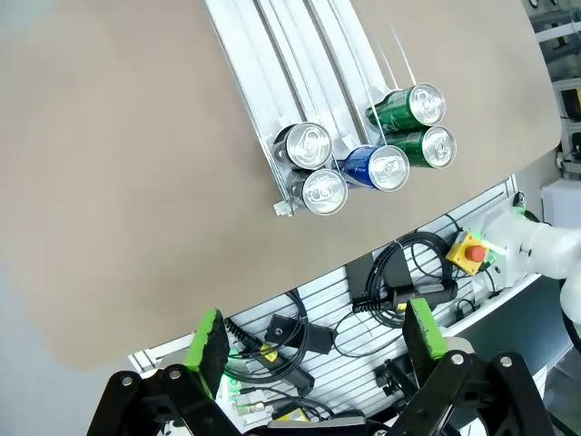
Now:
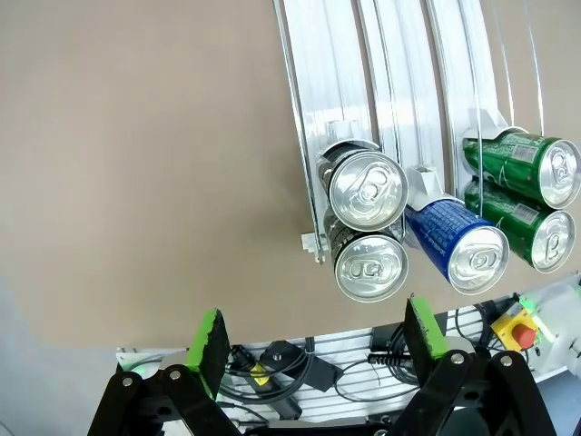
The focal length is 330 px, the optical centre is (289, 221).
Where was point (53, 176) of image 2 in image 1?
[84, 230]
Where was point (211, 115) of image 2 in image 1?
[194, 141]
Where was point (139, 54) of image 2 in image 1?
[128, 117]
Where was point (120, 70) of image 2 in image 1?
[117, 132]
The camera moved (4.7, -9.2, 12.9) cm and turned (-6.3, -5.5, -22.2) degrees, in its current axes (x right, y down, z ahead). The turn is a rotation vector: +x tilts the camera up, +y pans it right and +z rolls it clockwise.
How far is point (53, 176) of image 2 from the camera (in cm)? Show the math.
Same point in image 1: (84, 230)
Lens distortion: too large to triangulate
Depth ≈ 33.1 cm
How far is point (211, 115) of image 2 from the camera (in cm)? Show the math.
Same point in image 1: (194, 141)
Lens distortion: too large to triangulate
Depth ≈ 31.0 cm
